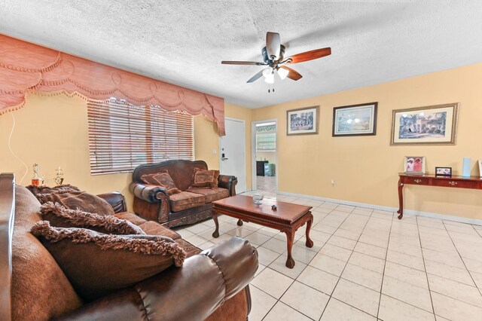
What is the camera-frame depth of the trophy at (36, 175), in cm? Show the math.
Edge pixels: (36, 163), (36, 186)
True size across the line of sight ≈ 26.1 cm
Apparent size = 186 − 163 = 23 px
Focal length ≈ 190 px
Depth = focal length × true size ÷ apparent size = 190 × 26.1 ÷ 23 = 215.6 cm
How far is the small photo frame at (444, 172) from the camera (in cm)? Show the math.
Edge pixels: (434, 171), (452, 172)
True size across the line of sight ≈ 25.6 cm
Apparent size = √((452 − 434)² + (172 − 171)²) = 18 px
Depth = focal length × true size ÷ apparent size = 190 × 25.6 ÷ 18 = 270.2 cm
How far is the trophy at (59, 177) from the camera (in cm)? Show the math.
Edge pixels: (60, 167), (57, 185)
True size across the line of sight ≈ 22.8 cm
Apparent size = √((60 − 57)² + (185 − 167)²) = 18 px
Depth = focal length × true size ÷ apparent size = 190 × 22.8 ÷ 18 = 240.7 cm
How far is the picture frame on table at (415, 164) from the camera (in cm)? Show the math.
Edge pixels: (404, 164), (425, 164)
True size across the line of sight ≈ 34.3 cm
Apparent size = 425 − 404 = 21 px
Depth = focal length × true size ÷ apparent size = 190 × 34.3 ÷ 21 = 310.3 cm
